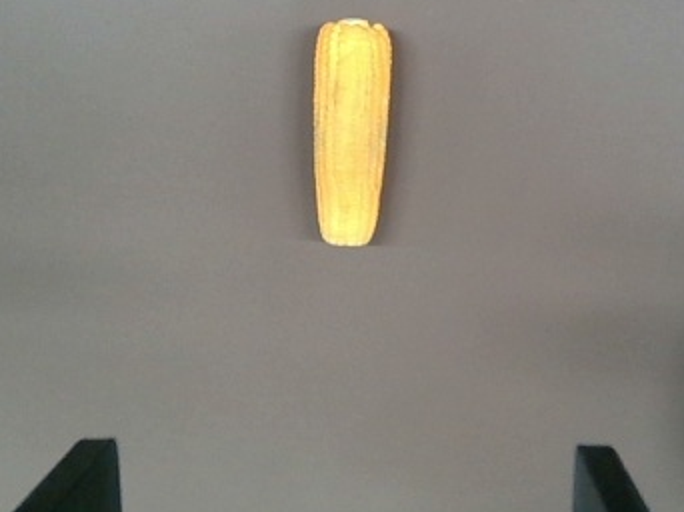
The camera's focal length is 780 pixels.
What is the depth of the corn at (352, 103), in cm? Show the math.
Physical span ≈ 15.4 cm
Edges: (352, 18), (352, 244)
Span in the image = 244 - 18 = 226 px
Distance = focal length × physical span / span in the image = 780 × 15.4 / 226 = 53.2 cm
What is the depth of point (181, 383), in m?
0.599
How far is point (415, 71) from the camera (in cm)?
54.9
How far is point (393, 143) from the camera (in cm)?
55.9
